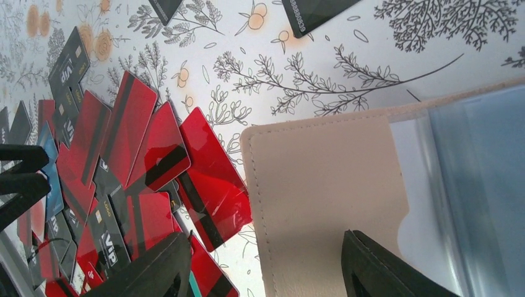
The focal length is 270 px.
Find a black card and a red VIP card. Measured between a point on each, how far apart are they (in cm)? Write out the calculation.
Black card: at (309, 12), depth ≈ 13.7 cm
Red VIP card: at (213, 193), depth ≈ 17.5 cm
Difference across the image ≈ 11.4 cm
Depth difference = 17.5 - 13.7 = 3.8 cm
Straight-line distance = √(difference across the image² + depth difference²) = √(11.4² + 3.8²) = 12.0 cm
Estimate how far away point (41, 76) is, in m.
0.331
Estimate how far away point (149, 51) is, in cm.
21.0
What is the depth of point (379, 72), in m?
0.119
